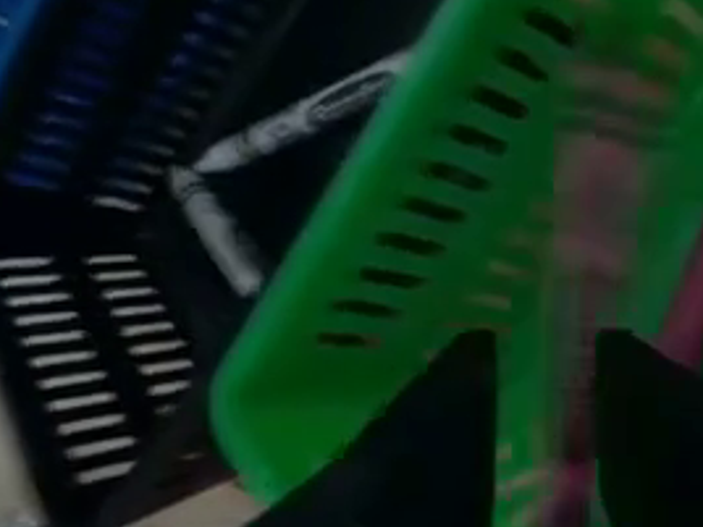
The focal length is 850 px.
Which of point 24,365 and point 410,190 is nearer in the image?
point 410,190

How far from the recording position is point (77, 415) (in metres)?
0.21

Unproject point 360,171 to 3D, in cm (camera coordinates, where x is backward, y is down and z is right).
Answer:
(-13.0, -1.4, 0.2)

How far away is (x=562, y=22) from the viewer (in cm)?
12.7

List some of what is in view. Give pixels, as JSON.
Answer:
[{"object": "blurred maroon crayon", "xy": [588, 313]}]

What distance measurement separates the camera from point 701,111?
0.15 metres

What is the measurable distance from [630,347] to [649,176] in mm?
67

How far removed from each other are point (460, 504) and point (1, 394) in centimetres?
16.9

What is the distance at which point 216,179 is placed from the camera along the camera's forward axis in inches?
9.43

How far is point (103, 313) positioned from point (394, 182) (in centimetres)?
12.7

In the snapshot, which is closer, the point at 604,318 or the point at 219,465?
the point at 604,318

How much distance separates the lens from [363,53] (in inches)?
8.24

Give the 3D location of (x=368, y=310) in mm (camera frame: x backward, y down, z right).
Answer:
(-147, 8, 3)

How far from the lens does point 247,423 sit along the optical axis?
0.14 meters

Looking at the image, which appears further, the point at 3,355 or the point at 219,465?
the point at 3,355

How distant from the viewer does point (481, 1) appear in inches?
4.69

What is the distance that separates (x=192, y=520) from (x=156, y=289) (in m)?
0.06

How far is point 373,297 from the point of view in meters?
0.15
